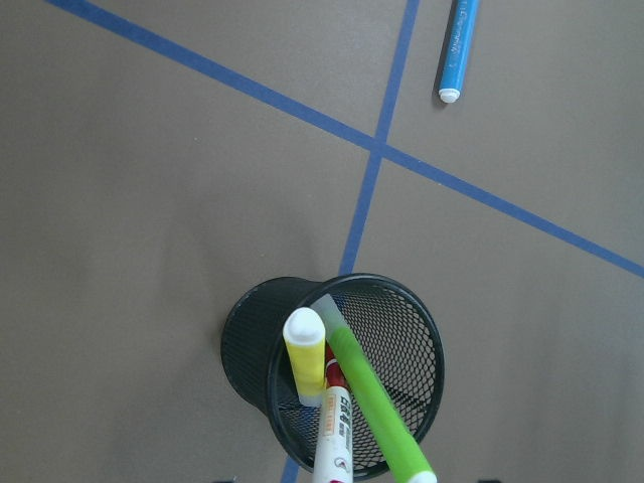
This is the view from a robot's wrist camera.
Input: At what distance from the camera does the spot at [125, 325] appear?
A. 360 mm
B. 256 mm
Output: B. 256 mm
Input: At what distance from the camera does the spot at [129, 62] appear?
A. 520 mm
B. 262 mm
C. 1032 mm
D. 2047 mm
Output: B. 262 mm
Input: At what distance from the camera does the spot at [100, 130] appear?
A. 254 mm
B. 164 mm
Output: A. 254 mm
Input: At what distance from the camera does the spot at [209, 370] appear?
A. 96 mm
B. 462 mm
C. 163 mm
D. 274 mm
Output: D. 274 mm
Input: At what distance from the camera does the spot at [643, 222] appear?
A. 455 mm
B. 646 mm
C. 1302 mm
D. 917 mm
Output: A. 455 mm
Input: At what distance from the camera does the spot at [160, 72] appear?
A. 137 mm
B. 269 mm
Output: B. 269 mm
